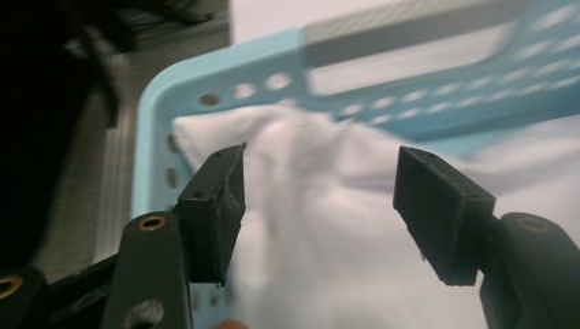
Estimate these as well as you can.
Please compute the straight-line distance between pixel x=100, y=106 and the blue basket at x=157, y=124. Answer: ~123.4 cm
